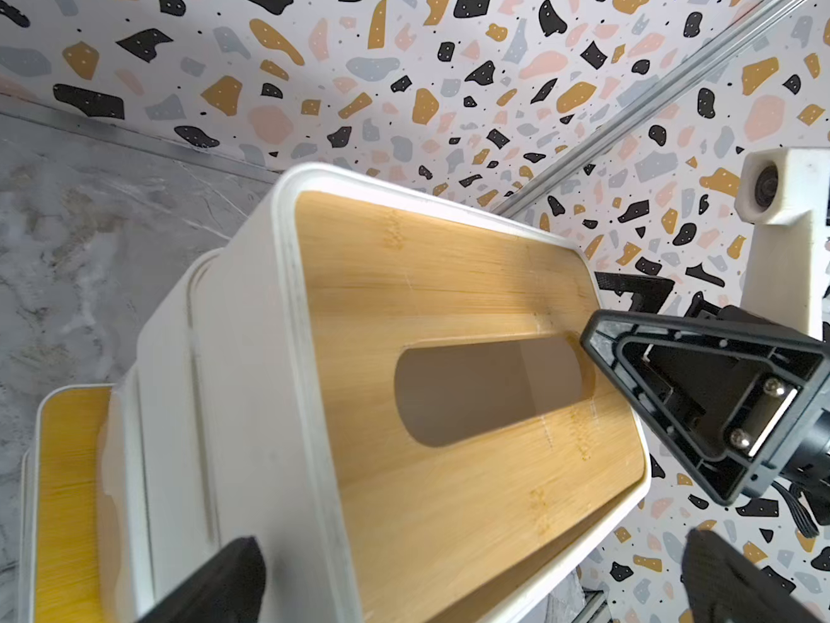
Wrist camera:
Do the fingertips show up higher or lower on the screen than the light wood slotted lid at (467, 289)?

Lower

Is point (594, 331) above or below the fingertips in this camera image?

Above

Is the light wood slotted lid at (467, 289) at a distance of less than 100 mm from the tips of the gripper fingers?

Yes

